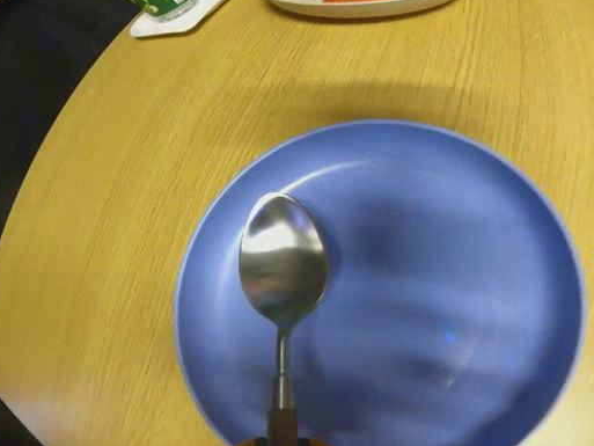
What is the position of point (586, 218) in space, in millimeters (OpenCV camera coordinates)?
(155, -13, 162)

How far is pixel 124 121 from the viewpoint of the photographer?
32.6 centimetres

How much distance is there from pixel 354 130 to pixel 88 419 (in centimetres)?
29.5

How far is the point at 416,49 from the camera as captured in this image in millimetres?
244

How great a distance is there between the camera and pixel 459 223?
7.12 inches

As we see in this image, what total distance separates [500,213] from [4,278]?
0.449 meters

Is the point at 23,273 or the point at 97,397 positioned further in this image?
the point at 23,273

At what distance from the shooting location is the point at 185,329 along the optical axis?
188 mm

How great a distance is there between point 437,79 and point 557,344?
196mm

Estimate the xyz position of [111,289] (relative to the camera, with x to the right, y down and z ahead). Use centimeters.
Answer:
(-13.6, 5.0, 25.1)

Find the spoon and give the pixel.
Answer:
(284, 264)

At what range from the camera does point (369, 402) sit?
0.528ft

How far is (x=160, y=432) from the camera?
7.73 inches

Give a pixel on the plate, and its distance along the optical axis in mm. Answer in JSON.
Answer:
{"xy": [463, 329], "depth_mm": 160}

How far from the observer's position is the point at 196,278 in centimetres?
20.0

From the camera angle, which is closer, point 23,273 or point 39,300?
point 39,300

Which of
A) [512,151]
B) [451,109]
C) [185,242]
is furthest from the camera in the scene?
[185,242]

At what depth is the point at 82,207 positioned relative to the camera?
11.76 inches

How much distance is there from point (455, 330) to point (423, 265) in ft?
0.131
